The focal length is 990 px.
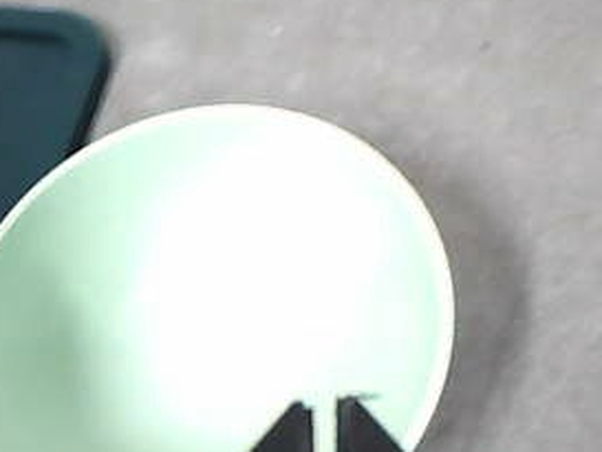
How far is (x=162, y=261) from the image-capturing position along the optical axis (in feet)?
1.109

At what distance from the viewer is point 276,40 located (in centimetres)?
38.2

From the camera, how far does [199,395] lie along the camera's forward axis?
317 millimetres

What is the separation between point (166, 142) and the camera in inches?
12.20

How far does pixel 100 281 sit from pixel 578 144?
168 millimetres

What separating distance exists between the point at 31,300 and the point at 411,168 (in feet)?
0.436

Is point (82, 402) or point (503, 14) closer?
point (82, 402)

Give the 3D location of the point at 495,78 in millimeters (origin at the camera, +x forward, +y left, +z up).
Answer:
(357, -70, 53)

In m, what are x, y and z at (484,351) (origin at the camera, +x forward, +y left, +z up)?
(0.308, -0.056, -0.039)

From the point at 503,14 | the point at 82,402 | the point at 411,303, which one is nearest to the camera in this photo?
the point at 411,303

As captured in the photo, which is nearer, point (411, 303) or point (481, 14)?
point (411, 303)

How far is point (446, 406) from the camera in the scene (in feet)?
0.989

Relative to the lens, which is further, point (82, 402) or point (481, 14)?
point (481, 14)

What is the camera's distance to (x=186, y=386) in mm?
319

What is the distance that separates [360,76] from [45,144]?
0.389 ft

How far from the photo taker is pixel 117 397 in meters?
0.321

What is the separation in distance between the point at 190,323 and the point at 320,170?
0.224 feet

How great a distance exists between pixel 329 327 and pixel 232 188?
2.16 inches

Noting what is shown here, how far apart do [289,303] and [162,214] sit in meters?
0.051

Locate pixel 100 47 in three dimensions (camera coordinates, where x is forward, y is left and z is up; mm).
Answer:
(383, 77, 69)

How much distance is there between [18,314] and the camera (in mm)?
301

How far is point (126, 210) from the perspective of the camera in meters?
0.323

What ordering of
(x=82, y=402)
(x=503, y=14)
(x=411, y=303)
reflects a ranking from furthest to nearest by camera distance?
(x=503, y=14)
(x=82, y=402)
(x=411, y=303)
